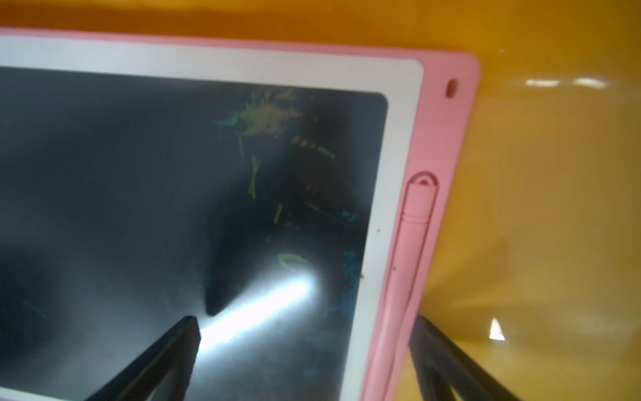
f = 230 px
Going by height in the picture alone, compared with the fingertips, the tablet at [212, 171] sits higher.
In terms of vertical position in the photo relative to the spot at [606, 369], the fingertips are further up.
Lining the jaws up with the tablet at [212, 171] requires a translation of 34 millimetres to the left and 61 millimetres up.
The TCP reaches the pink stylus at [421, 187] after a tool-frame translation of 35 millimetres to the right, 60 millimetres up and 3 millimetres forward.
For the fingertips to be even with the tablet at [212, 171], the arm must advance 11 millimetres.
